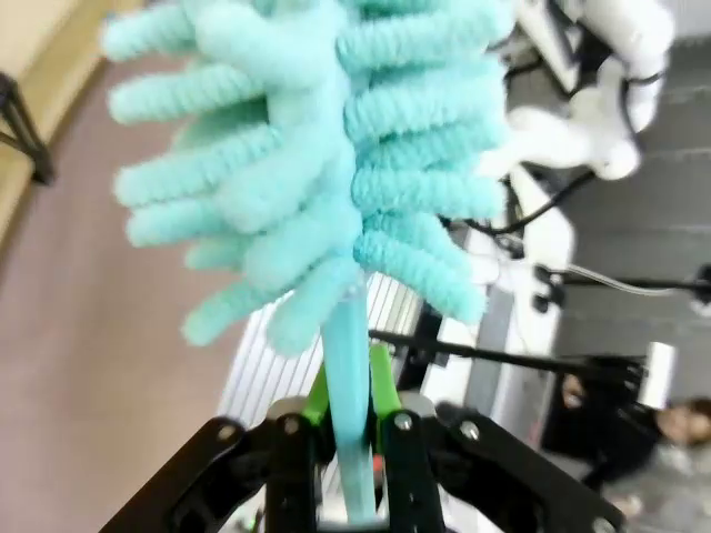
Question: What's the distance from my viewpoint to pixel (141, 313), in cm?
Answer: 56.5 cm.

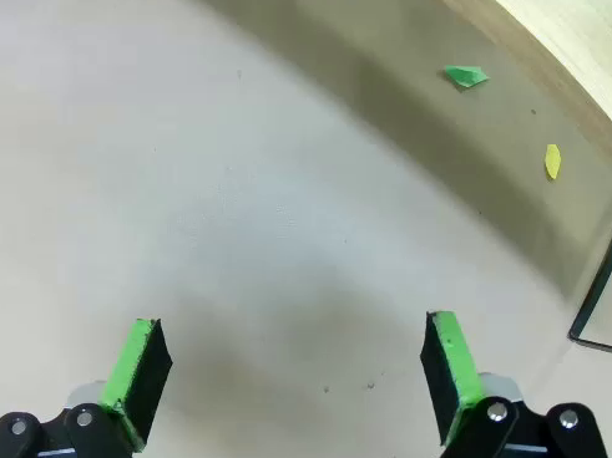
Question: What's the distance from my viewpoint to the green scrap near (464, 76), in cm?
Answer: 27.0 cm.

